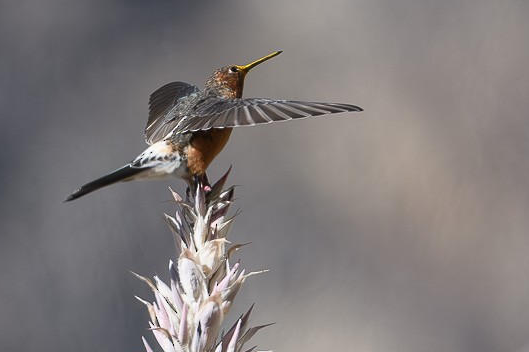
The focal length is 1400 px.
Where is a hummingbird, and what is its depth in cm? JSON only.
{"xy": [202, 125], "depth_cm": 85.4}
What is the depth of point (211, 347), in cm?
71.8
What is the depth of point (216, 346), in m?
0.716
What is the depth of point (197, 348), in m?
0.713
